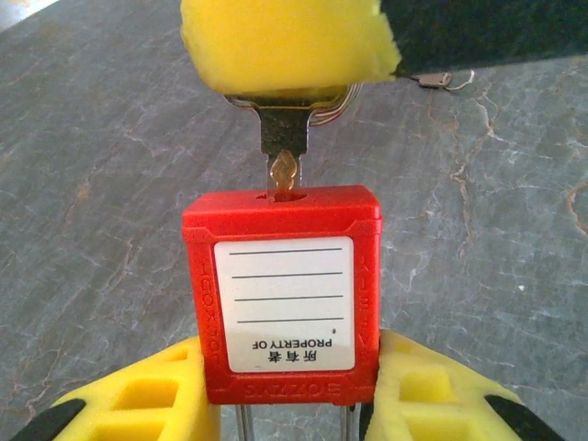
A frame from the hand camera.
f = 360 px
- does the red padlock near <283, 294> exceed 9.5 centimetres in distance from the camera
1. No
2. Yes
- 1. No
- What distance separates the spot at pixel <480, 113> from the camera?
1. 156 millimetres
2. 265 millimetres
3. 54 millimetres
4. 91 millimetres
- 2. 265 millimetres
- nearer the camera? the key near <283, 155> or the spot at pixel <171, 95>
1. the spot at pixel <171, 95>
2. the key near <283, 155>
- 2. the key near <283, 155>
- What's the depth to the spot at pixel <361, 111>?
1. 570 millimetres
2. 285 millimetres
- 2. 285 millimetres
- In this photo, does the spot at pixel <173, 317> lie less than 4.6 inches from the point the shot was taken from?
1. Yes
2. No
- 2. No
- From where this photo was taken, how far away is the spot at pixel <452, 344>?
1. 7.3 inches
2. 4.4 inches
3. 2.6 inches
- 1. 7.3 inches
